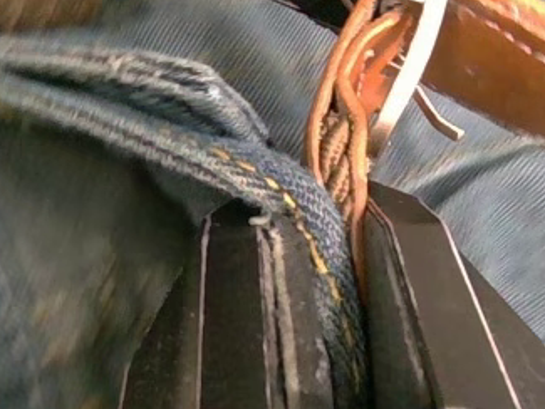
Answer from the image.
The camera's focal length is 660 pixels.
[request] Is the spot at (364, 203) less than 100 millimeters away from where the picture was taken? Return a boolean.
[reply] True
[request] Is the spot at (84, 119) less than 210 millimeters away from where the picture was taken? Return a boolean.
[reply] True
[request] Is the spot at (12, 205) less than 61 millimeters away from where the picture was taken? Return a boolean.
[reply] False
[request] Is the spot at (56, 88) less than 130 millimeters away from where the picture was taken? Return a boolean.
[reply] True
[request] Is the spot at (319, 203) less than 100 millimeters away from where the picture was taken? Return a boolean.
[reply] True
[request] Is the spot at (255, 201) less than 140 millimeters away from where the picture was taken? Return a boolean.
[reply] True
